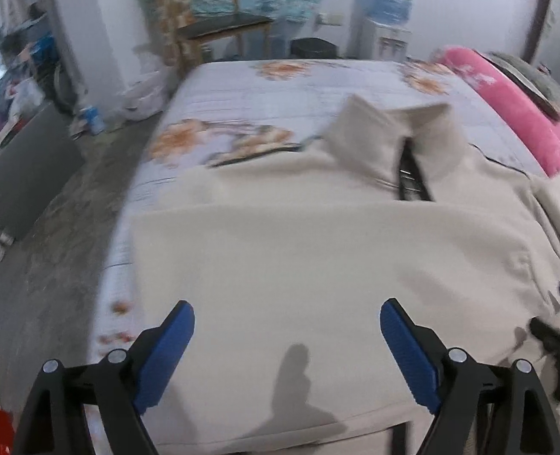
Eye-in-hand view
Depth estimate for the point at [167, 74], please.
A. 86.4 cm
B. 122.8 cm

B. 122.8 cm

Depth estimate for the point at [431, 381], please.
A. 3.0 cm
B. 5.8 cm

B. 5.8 cm

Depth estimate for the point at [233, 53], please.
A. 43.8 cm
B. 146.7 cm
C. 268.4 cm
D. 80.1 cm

B. 146.7 cm

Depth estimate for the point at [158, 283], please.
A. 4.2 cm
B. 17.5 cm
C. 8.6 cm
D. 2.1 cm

B. 17.5 cm

